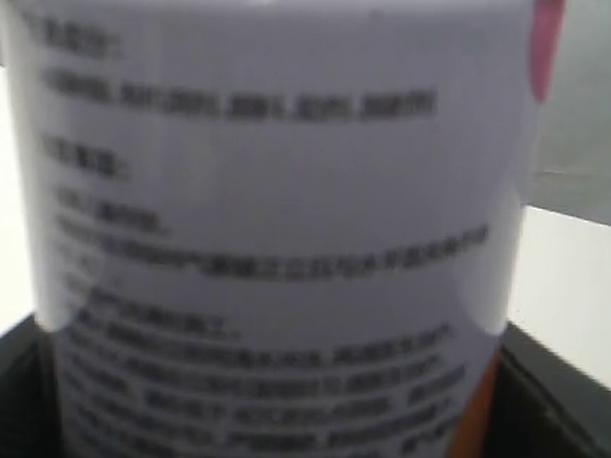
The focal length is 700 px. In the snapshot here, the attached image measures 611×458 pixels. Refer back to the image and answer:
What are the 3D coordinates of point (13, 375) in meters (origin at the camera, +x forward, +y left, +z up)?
(0.090, 0.037, -0.019)

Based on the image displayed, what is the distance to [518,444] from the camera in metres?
0.093

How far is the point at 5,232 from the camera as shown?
45.1cm

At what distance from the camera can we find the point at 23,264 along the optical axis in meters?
0.426

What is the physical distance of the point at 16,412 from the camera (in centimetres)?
8.9

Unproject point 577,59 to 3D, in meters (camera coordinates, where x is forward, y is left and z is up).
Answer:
(0.773, -0.289, 0.182)

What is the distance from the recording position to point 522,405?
91 mm

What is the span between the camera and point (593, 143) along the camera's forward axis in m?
0.821

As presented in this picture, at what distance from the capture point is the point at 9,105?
613 mm

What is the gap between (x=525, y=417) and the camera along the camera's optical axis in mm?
91

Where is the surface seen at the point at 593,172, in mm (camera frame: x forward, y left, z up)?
(839, -328, 66)

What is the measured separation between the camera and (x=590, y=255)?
0.496 metres
